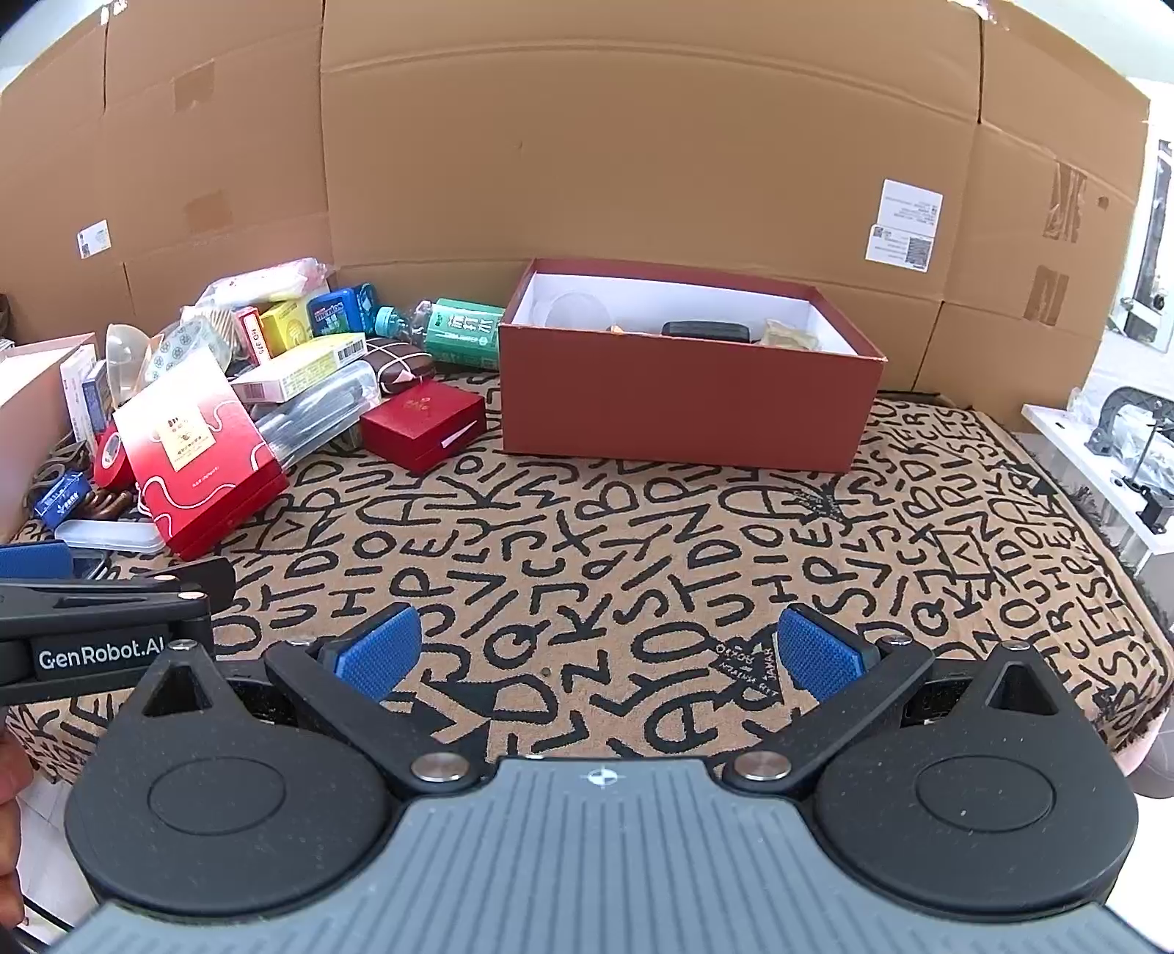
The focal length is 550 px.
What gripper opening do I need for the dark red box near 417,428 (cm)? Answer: 10
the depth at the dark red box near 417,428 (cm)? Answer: 40
